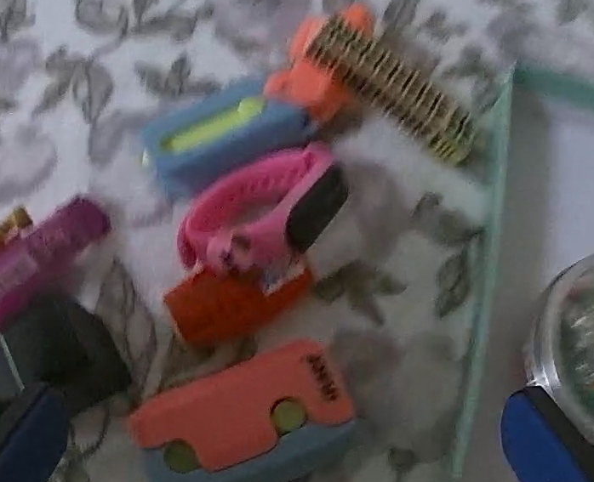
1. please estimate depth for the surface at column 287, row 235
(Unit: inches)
About 6.5 inches
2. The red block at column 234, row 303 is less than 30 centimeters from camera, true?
Yep
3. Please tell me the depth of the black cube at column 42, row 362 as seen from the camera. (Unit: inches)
About 5.7 inches
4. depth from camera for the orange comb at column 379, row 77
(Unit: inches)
About 8.0 inches
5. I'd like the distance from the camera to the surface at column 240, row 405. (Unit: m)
About 0.159 meters
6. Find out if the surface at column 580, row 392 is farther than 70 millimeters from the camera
Yep
